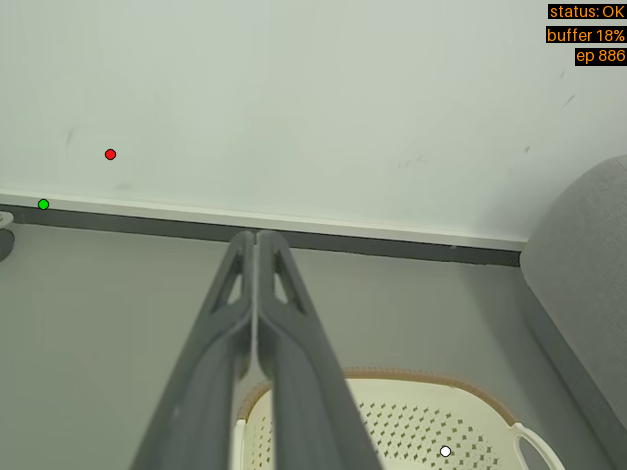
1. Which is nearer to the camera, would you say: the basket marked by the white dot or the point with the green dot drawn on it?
the basket marked by the white dot
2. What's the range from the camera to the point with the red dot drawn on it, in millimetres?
about 689 mm
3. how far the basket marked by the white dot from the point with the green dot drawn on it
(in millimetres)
about 704 mm
